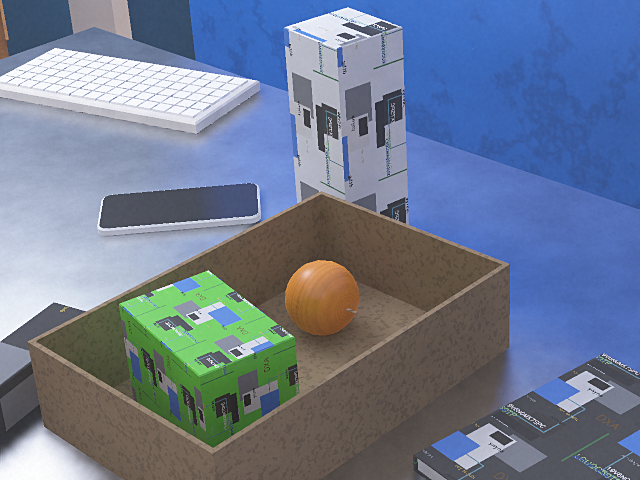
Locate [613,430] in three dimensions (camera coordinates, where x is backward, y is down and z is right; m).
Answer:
(-0.922, 0.131, 0.202)

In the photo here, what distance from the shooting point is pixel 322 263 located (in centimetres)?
105.3

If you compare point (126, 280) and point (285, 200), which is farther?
point (285, 200)

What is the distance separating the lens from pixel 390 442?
94.9cm

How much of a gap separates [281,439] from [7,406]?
23.2 cm

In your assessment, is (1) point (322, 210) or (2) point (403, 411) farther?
(1) point (322, 210)

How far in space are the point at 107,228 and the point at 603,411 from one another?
517mm

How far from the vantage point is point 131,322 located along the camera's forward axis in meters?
0.932

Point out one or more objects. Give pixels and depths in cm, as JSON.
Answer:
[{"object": "phone", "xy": [179, 209], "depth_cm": 126.9}]

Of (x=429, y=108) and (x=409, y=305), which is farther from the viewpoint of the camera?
(x=429, y=108)

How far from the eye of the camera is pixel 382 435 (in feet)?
3.135

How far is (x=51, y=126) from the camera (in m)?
1.485

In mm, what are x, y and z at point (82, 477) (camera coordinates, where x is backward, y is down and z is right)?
(-935, 166, -166)

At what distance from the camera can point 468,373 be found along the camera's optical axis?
1.013m

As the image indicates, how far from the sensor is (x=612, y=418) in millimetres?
934

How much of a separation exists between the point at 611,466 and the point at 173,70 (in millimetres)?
844

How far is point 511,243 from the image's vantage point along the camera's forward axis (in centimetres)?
119.0

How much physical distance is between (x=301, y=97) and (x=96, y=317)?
0.924 ft
